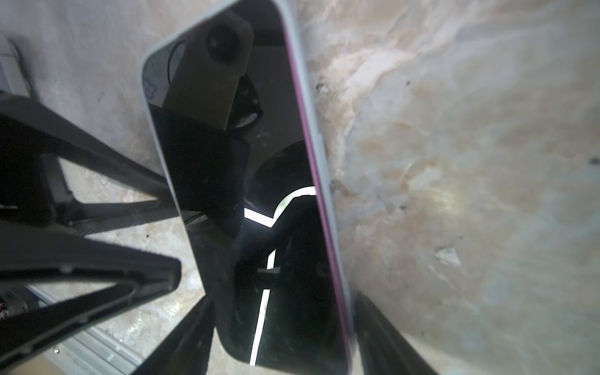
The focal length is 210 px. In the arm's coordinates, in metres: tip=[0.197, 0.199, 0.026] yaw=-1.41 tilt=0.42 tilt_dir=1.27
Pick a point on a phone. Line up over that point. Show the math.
Phone: pixel (278, 324)
Where the gripper would land: (288, 294)
Offset right in the image ≈ -0.006 m
Offset up in the image ≈ -0.019 m
Image right, in the arm's axes = (cos(yaw), sin(yaw)) = (cos(-1.41), sin(-1.41)) = (0.160, -0.987)
Image up, in the arm's axes = (-sin(yaw), cos(yaw)) = (0.987, 0.160)
Move = offset right × image right + offset up × image up = -0.006 × (0.160, -0.987) + (-0.019) × (0.987, 0.160) = (-0.020, 0.003) m
Target = tip + move = (0.197, 0.199) + (-0.020, 0.003) = (0.177, 0.202) m
Distance to move = √((-0.020)² + 0.003²) = 0.02022 m
Lined up already (within 0.02 m)? 0.02022 ≥ 0.02, so no
